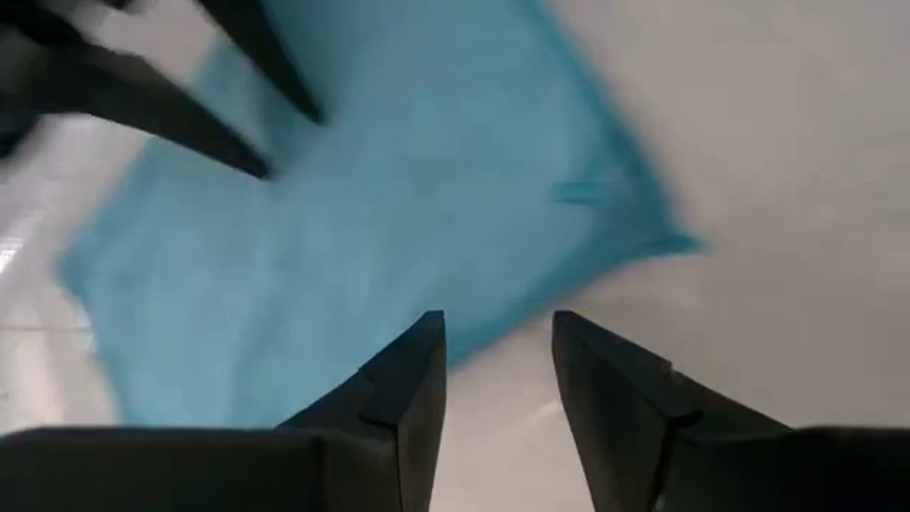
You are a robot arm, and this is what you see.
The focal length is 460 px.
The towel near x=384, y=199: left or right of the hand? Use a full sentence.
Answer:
With respect to the fingers, the towel near x=384, y=199 is located on the left.
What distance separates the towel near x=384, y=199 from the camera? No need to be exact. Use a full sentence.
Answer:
Measured from the camera, the towel near x=384, y=199 is 7 in away.
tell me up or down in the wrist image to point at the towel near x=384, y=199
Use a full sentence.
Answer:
Per the wrist feed, pointing the jaws at the towel near x=384, y=199 needs a move up.
